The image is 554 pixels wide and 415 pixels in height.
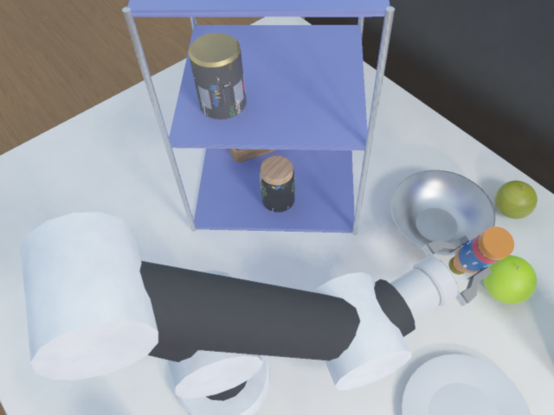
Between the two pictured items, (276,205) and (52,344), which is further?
(276,205)

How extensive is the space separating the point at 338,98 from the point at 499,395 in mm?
512

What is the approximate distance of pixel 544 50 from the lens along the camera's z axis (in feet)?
3.09

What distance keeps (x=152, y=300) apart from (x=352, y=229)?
0.52 metres

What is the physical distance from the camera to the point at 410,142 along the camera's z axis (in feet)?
3.58

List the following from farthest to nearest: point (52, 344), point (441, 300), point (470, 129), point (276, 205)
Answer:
point (470, 129), point (276, 205), point (441, 300), point (52, 344)

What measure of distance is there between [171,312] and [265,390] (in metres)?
0.33

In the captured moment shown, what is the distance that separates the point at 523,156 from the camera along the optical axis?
3.652 feet

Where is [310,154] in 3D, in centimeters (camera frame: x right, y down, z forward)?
(6.7, -10.7, 106.9)

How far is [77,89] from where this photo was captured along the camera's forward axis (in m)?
2.12

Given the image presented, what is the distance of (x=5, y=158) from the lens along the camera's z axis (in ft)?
3.63

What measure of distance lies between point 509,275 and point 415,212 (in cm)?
21.2

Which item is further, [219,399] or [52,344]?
[219,399]

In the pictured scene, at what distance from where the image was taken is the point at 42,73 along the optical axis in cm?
218.2

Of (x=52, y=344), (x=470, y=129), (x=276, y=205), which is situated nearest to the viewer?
(x=52, y=344)

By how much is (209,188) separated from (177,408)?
0.41 metres

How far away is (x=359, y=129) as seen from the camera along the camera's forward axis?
79.5cm

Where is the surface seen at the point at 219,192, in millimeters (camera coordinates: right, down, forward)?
(-111, -29, 1022)

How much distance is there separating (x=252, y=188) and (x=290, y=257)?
0.16 m

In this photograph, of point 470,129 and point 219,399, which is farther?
point 470,129

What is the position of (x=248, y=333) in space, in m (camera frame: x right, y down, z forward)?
(-0.031, 0.136, 0.574)

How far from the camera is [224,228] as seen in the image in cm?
98.0

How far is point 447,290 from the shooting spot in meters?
0.73
